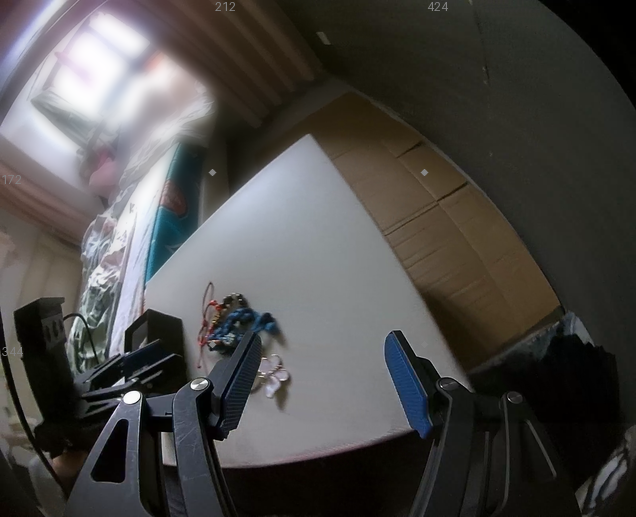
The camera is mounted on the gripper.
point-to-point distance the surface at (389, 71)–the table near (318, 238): 802 mm
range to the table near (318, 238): 238 mm
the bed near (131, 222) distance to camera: 672 mm
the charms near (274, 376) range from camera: 209 mm
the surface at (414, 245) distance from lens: 651 mm
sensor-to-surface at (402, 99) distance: 698 mm
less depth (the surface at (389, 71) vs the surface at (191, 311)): the surface at (191, 311)
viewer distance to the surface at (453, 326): 526 mm
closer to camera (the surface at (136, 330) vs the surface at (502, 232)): the surface at (136, 330)
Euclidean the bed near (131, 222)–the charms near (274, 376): 835 mm
